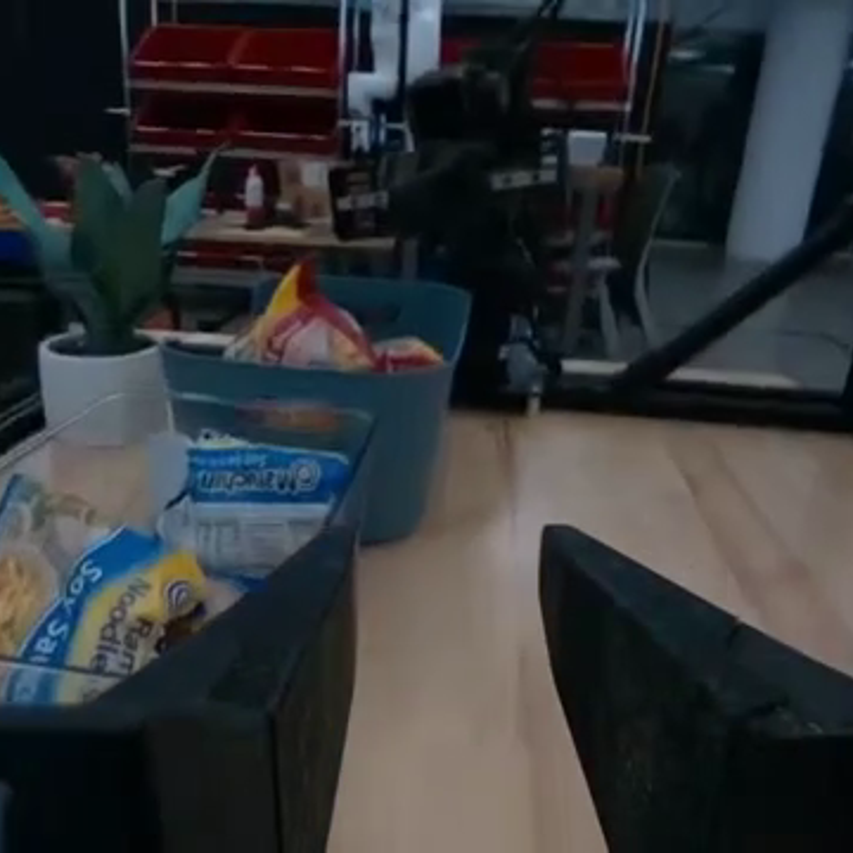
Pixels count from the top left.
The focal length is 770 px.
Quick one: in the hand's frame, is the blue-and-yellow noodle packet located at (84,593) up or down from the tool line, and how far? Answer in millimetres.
down: 93 mm

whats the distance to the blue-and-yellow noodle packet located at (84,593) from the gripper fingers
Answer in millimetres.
211 mm

